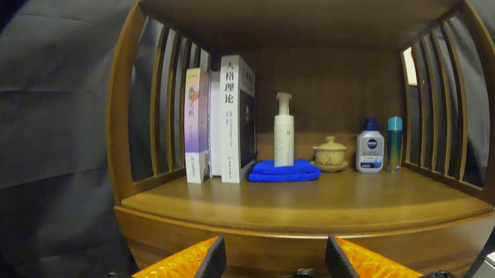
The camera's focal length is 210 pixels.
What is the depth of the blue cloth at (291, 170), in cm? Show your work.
Real size ≈ 12.7 cm
Opposite edges: (251, 172), (319, 169)
Size in the image = √((319 - 251)² + (172 - 169)²) = 68 px
Depth = focal length · real size / size in the image = 210 · 12.7 / 68 = 39.2 cm
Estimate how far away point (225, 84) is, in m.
0.357
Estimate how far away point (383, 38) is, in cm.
40.1
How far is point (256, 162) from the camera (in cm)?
48.7
